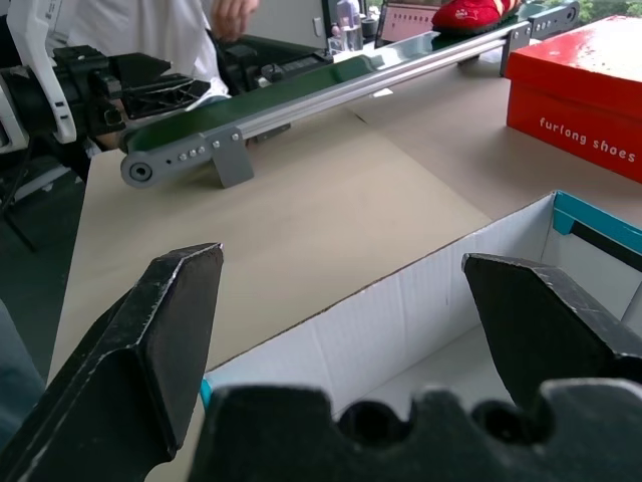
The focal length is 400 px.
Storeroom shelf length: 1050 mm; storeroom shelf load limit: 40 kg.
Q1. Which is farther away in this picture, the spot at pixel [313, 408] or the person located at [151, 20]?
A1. the person located at [151, 20]

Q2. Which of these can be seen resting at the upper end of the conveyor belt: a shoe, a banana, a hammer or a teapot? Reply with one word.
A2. Shoe

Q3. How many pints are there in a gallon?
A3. Eight pints

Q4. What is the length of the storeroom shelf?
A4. The storeroom shelf is 1050 mm long.

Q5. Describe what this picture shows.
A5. A black gripper is held over an open box with a white interior on a brown table, with a green conveyor belt, a red box and part of a person in a white shirt beyond it.

